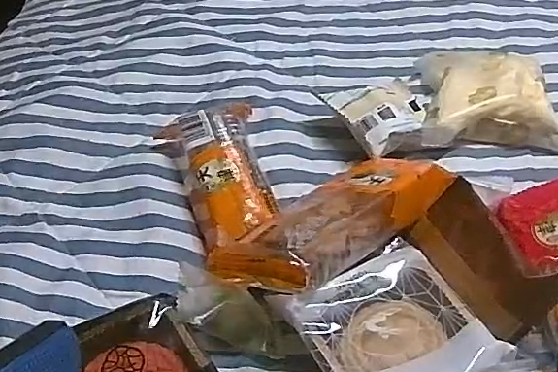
Using pixel coordinates with the origin at the top-left corner, does the orange snack packet at (355, 211) have a smaller x value than the red wrapper?
=> Yes.
To put a marker next to the orange snack packet at (355, 211) on the side farthest from the red wrapper, should it go on the right or left of the orange snack packet at (355, 211) in the photo?
=> Left.
